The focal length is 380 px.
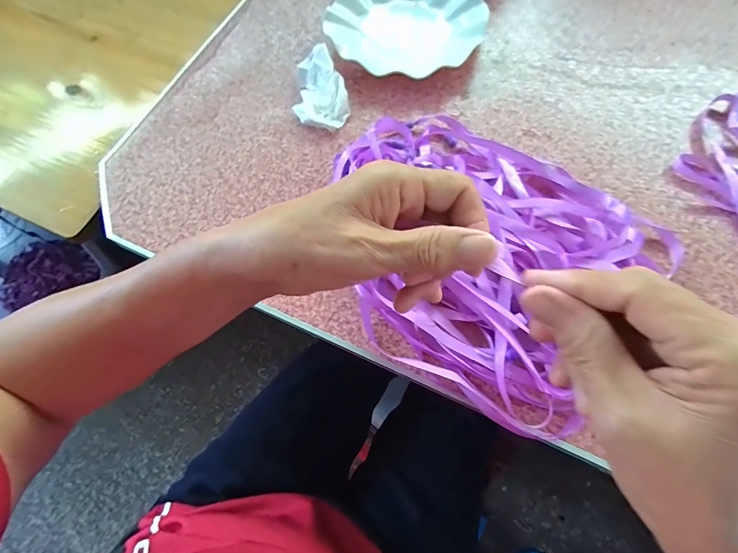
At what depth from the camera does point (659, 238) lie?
1.162 feet

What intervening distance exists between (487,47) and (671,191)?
25.8 centimetres

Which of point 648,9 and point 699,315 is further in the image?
point 648,9

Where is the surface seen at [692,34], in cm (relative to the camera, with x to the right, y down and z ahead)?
(38.5, -28.9, 45.1)

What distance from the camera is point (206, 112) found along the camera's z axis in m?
0.42

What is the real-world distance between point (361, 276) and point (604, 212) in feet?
0.96

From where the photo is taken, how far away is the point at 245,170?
39.8 cm

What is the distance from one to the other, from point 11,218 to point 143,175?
964 millimetres

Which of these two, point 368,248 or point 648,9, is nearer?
point 368,248

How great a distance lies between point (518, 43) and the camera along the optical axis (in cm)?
45.3

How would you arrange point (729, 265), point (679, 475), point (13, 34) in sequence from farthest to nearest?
point (13, 34) → point (729, 265) → point (679, 475)

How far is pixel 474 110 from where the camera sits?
41.9 cm

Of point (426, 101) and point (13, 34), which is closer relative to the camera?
point (426, 101)

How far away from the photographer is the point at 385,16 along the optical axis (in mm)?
458

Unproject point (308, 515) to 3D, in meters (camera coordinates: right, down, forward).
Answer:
(-0.060, 0.239, 0.378)

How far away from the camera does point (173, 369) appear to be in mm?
1050

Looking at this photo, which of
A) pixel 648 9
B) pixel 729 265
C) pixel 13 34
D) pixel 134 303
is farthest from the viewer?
pixel 13 34

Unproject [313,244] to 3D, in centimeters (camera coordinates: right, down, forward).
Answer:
(-2.6, -1.5, 17.6)

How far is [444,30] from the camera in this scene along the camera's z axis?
1.478 feet

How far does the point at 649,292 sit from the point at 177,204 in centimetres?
39.6

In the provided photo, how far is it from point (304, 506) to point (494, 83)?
0.50 m

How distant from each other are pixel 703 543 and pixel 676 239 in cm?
30.0

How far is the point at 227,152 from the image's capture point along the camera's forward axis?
40.8cm
